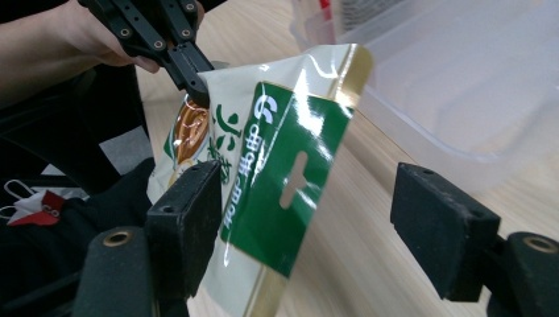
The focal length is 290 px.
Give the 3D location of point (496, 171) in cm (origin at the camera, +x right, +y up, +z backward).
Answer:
(13.6, -0.7, -17.7)

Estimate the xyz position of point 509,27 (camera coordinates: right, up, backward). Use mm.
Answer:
(202, 115, -248)

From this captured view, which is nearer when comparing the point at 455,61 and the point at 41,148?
the point at 455,61

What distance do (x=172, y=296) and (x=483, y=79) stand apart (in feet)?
0.860

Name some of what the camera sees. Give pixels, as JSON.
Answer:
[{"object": "bag", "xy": [284, 178]}]

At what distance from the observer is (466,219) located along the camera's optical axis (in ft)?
0.214

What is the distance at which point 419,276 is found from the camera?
6.33 inches

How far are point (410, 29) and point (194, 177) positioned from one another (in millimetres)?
291

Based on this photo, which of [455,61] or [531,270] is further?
[455,61]

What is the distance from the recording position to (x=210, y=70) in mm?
190

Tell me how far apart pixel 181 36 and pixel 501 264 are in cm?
20.6

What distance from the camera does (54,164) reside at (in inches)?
17.03

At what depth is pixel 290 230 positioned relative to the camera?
0.124 m

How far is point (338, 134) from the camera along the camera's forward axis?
12.0 cm

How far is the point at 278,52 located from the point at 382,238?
0.837ft

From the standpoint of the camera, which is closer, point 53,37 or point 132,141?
point 53,37

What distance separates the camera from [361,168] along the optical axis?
0.704ft

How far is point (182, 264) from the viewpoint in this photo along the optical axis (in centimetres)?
6.5
